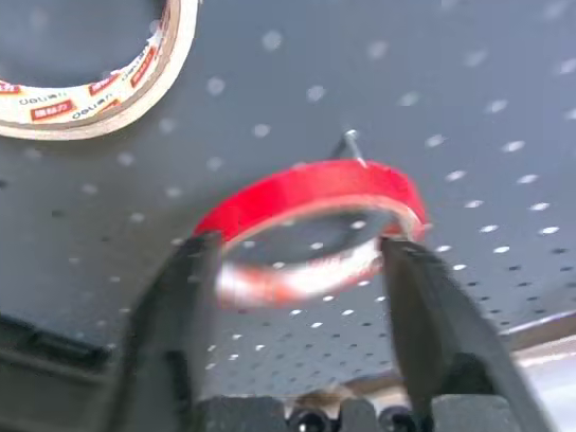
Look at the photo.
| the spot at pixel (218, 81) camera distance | 14.9 centimeters |
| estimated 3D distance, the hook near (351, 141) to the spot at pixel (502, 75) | 6.1 centimeters |
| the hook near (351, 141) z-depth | 17.7 centimeters |
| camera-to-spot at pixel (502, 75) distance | 16.3 centimeters |
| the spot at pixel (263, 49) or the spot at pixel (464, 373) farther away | the spot at pixel (263, 49) |
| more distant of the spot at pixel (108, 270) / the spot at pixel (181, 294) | the spot at pixel (108, 270) |
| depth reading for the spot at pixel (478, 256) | 25.3 centimeters |
